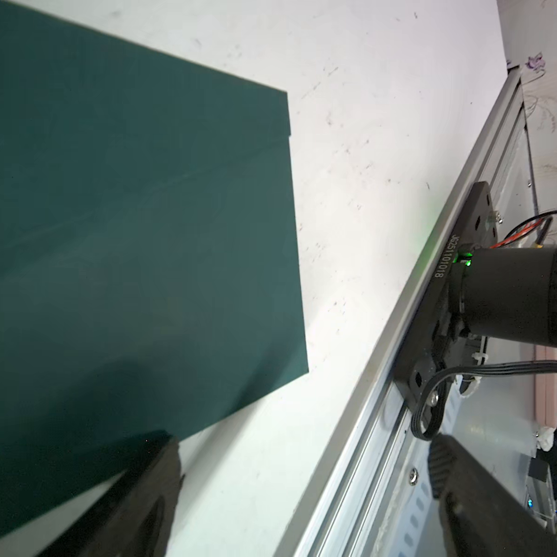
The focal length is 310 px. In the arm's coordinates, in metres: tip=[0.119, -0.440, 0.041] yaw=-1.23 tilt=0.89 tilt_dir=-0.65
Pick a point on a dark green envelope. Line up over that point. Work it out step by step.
Dark green envelope: at (107, 155)
Where the gripper would land: (250, 416)
Gap right in the picture ≈ -0.046 m
Gap up in the picture ≈ 0.081 m
Picture right, in the arm's axes = (cos(yaw), sin(yaw)) = (cos(-1.23), sin(-1.23)) = (0.334, -0.942)
Picture up, in the arm's axes = (-sin(yaw), cos(yaw)) = (0.942, 0.334)
Move = gap right * picture right + gap up * picture up = -0.046 * (0.334, -0.942) + 0.081 * (0.942, 0.334) = (0.061, 0.070) m
Goal = tip + move = (0.119, -0.440) + (0.061, 0.070) = (0.180, -0.370) m
Distance to move = sqrt(0.061^2 + 0.070^2) = 0.093 m
Lined up before the move (within 0.02 m)? 0.093 >= 0.02, so no
